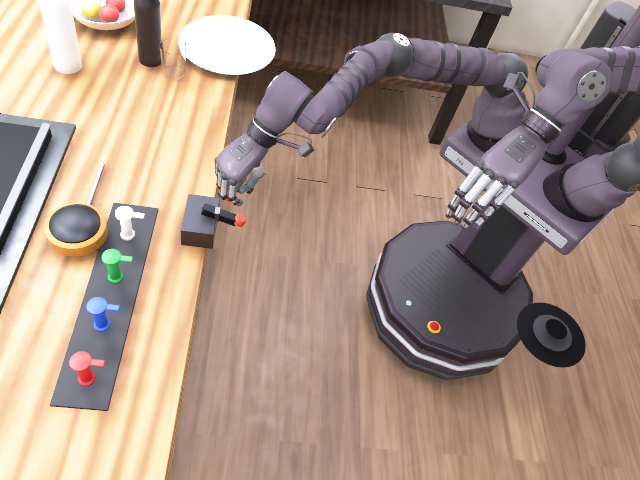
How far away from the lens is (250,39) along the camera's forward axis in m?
1.723

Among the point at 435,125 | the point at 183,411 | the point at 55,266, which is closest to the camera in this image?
the point at 55,266

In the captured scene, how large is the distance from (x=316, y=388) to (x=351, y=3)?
199.5cm

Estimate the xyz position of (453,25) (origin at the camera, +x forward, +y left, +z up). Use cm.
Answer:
(345.9, -80.8, 129.7)

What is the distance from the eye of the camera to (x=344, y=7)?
2.940 meters

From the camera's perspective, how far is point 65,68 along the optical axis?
149.0cm

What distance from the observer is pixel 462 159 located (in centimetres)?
157.7

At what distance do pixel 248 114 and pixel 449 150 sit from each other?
148.4 centimetres

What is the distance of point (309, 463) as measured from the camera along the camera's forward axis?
1.902m

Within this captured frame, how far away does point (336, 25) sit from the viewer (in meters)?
2.832

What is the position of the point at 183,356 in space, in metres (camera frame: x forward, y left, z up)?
(1.109, 0.265, -0.226)

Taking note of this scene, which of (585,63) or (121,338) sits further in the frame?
(121,338)

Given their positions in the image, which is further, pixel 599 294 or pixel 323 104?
pixel 599 294

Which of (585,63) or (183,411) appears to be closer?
(585,63)

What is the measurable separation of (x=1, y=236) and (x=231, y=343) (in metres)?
1.075

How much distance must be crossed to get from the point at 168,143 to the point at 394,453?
4.219 ft

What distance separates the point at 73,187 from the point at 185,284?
36.2cm

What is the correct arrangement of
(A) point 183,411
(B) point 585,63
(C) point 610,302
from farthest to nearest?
(C) point 610,302 > (A) point 183,411 > (B) point 585,63

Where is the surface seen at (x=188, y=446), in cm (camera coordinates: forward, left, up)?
(186.6, 42.9, -67.4)

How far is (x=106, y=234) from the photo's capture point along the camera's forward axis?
1.222m

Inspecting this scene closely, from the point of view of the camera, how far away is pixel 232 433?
1.915 metres

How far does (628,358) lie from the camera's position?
2.379 m

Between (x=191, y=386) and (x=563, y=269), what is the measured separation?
171.6 cm
